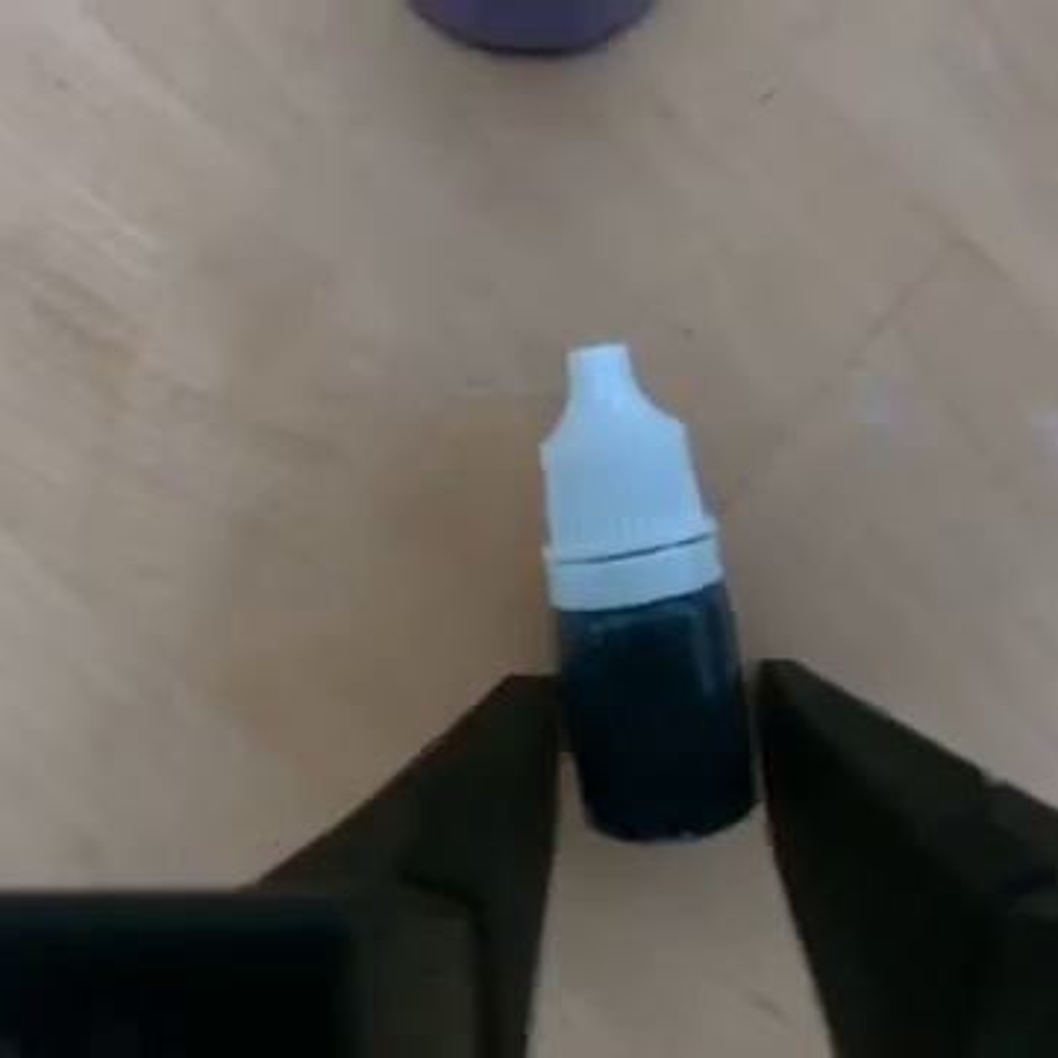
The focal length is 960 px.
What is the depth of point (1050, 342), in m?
0.102
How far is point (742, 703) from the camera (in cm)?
9.9
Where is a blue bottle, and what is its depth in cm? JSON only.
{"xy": [656, 718], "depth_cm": 9.4}
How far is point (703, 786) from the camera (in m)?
0.095
